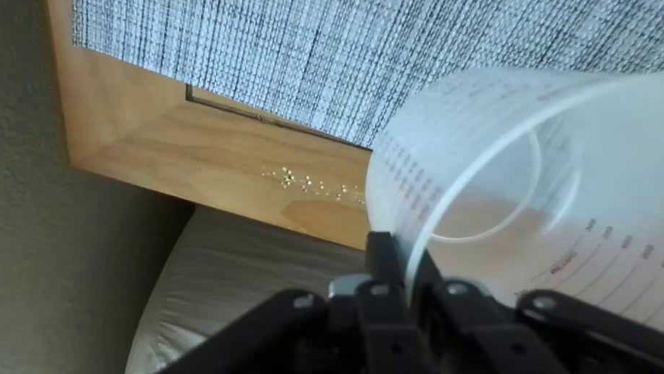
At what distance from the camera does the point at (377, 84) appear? Maybe 27.6cm.
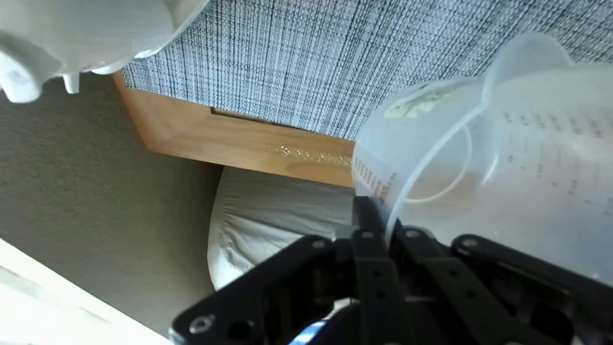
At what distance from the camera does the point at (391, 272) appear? Maybe 9.8cm.
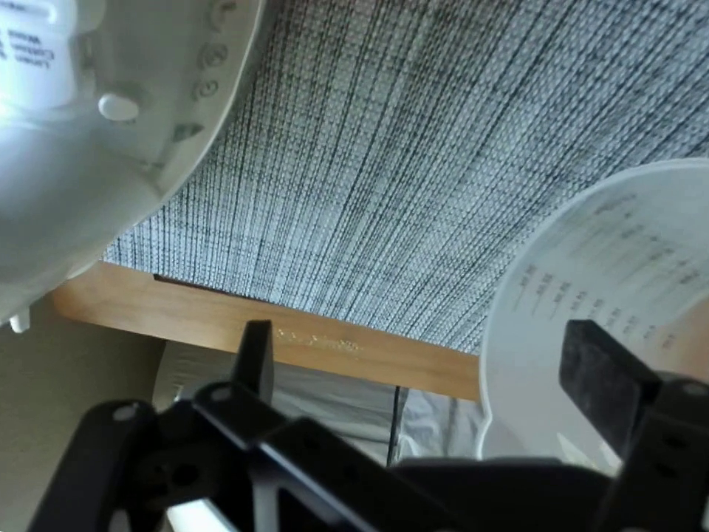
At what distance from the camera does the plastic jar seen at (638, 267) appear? Maybe 25.2cm.
